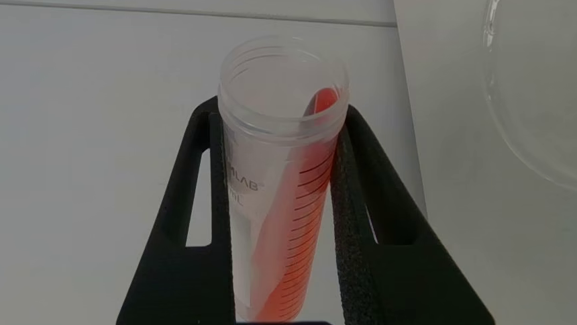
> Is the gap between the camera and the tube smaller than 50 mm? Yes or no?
No
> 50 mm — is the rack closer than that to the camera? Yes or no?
I can't tell, because I don't see any rack.
